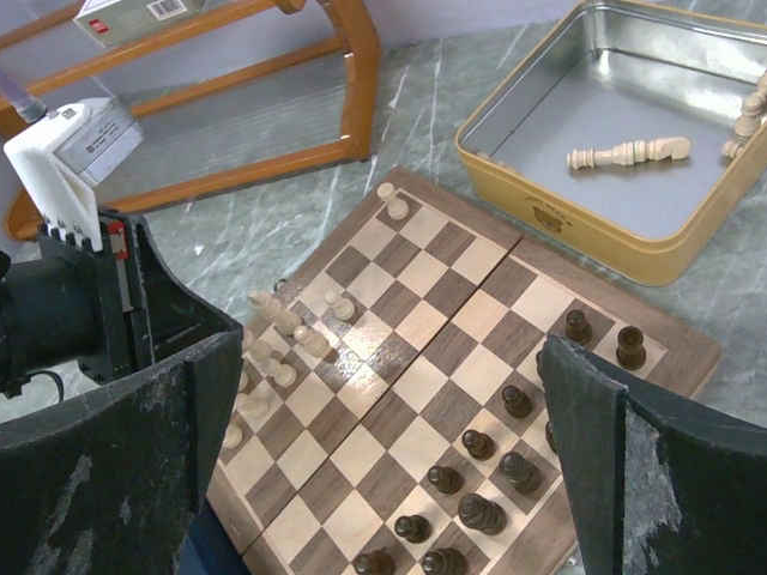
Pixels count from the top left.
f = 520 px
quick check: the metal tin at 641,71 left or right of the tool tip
Right.
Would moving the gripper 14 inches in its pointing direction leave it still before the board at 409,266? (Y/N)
N.
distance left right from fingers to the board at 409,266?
Right: 0.2 inches.
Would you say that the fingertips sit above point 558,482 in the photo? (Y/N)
Y.
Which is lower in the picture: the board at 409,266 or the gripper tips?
The gripper tips.
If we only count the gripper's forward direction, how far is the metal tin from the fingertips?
~13.2 inches.
